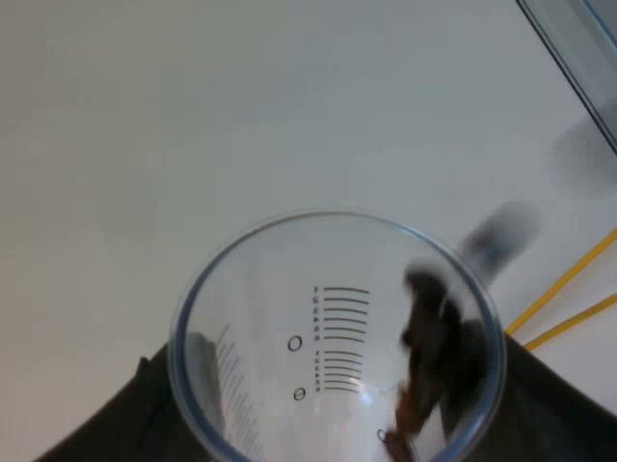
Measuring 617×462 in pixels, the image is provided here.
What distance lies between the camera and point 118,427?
0.264 feet

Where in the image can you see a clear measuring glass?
(328,289)

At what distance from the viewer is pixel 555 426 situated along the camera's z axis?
7.8cm

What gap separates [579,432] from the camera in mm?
76

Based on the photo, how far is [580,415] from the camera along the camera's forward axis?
82 mm
